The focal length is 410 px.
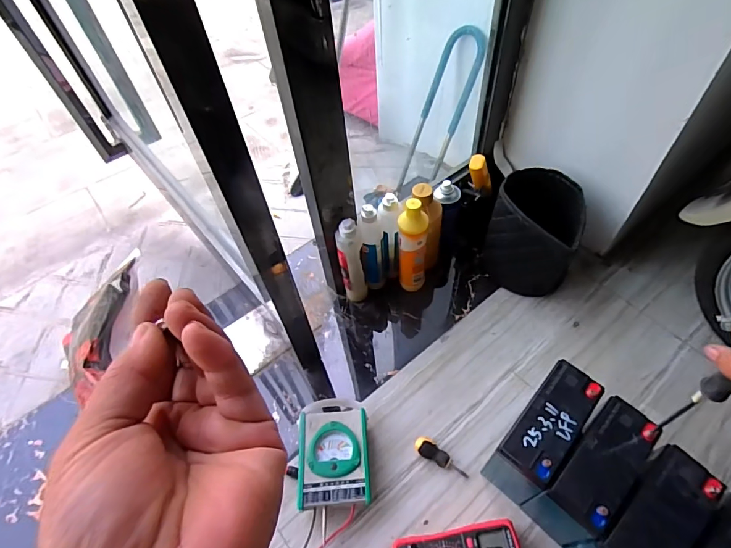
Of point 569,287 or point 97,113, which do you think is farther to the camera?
point 97,113

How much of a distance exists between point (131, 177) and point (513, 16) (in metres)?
1.271

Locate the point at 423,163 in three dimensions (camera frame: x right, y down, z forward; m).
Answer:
(0.161, -0.305, 1.125)

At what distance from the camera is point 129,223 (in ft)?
4.278

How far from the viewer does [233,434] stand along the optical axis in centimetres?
17.8

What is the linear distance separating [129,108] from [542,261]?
1.160 m

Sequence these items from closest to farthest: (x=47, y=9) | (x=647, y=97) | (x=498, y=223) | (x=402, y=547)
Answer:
(x=402, y=547) < (x=647, y=97) < (x=498, y=223) < (x=47, y=9)

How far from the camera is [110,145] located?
3.855 feet

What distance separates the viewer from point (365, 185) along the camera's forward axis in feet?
3.664

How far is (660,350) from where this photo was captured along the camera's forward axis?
0.773m

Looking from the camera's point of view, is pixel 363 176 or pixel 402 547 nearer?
pixel 402 547

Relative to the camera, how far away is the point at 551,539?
614 mm

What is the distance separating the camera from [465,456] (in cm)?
69.6

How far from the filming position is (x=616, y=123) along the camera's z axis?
75.0 centimetres

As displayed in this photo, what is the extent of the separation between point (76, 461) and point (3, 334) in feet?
3.660

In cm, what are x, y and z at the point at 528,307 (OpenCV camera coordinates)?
(34.7, 7.2, 85.7)

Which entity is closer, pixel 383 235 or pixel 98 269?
pixel 383 235

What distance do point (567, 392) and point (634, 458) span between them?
0.367 ft

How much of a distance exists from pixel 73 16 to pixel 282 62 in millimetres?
853

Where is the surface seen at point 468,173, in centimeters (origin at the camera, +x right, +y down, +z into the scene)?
(23.6, -22.9, 92.8)

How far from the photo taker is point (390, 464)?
697 mm

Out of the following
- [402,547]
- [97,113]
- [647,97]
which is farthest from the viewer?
[97,113]

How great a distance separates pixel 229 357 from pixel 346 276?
0.663 meters
